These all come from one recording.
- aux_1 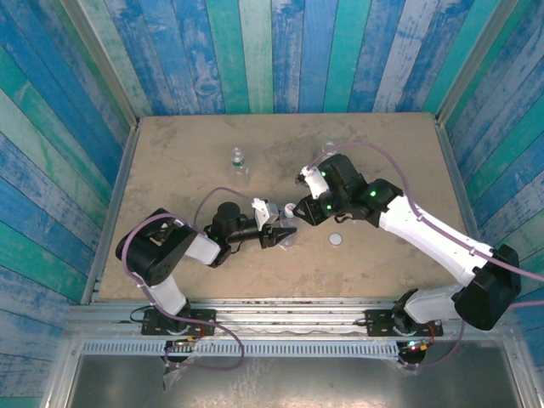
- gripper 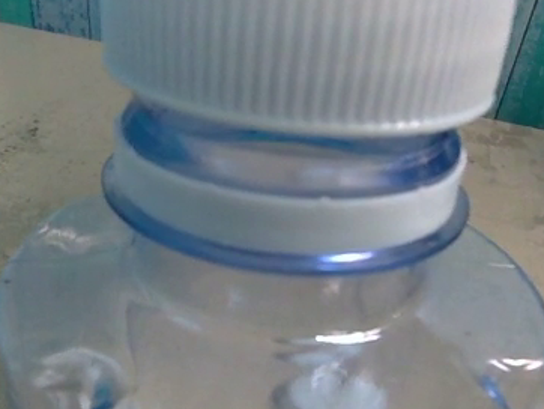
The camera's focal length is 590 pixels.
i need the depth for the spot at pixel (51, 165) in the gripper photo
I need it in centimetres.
about 39.6 cm
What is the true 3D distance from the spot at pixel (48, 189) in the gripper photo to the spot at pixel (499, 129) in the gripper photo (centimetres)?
about 41.1 cm
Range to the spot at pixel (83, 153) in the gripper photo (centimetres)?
about 41.8 cm
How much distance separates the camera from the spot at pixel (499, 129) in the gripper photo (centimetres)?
about 56.7 cm
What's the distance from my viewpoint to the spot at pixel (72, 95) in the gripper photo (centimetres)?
about 51.3 cm
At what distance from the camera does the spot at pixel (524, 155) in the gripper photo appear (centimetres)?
about 51.7 cm
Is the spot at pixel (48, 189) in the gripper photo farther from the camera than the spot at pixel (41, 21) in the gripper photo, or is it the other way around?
the spot at pixel (41, 21) in the gripper photo
